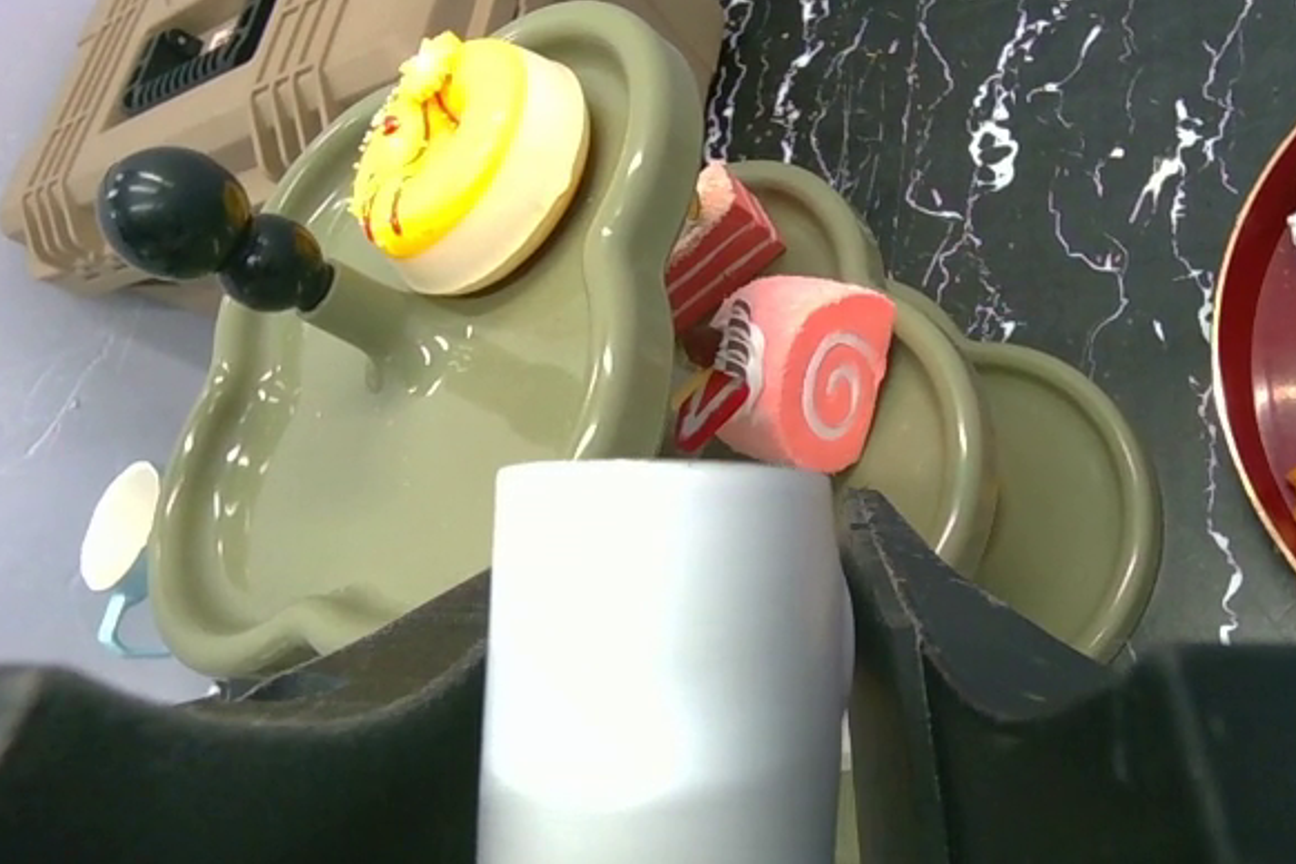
> Suppose the black knob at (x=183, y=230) was accidentally set down in the yellow pastry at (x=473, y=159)'s spot. To return it, should it go left or right in this view?
A) left
B) right
A)
> If one arm comes in from the left edge of the photo and another from the right, which arm is farther from the black knob, left or right?
A) right
B) left
A)
